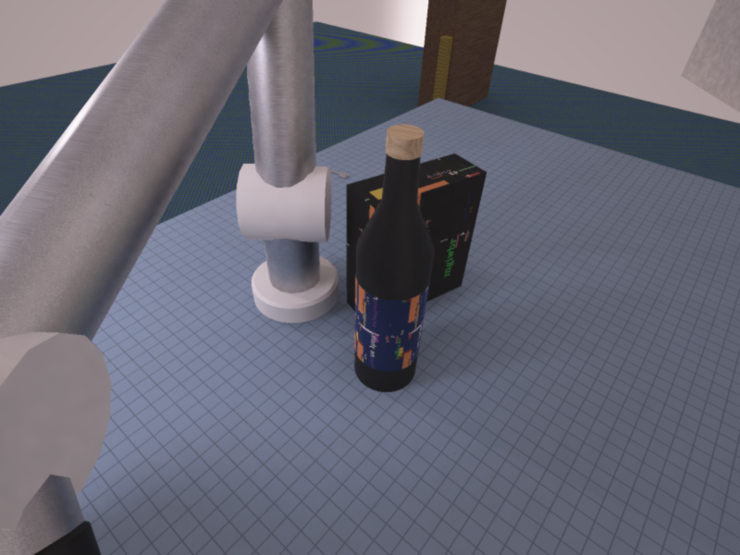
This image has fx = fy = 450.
**Question:** Which is the far one, the point at (x=277, y=295) or the bottle located at (x=393, y=271)?
A) the bottle located at (x=393, y=271)
B) the point at (x=277, y=295)
**Answer:** B)

**Question:** What distance is the point at (x=132, y=500) from the camera at?
A) 16.7 inches
B) 33.2 inches
C) 4.3 inches
D) 8.4 inches
**Answer:** A)

**Question:** The point at (x=261, y=236): less than 40 inches from camera?
A) No
B) Yes
**Answer:** B)

**Question:** Give the depth of the point at (x=614, y=241) relative to the camera.
A) 7.2 inches
B) 14.8 inches
C) 30.5 inches
**Answer:** C)

**Question:** Estimate depth: the point at (x=288, y=231).
A) 11.4 inches
B) 20.6 inches
C) 37.1 inches
**Answer:** B)

**Question:** distance from camera to the point at (x=253, y=245)?
A) 28.8 inches
B) 17.6 inches
**Answer:** A)

**Question:** Compute the depth of the point at (x=28, y=417) in camera coordinates.
A) 4.7 inches
B) 7.9 inches
**Answer:** B)

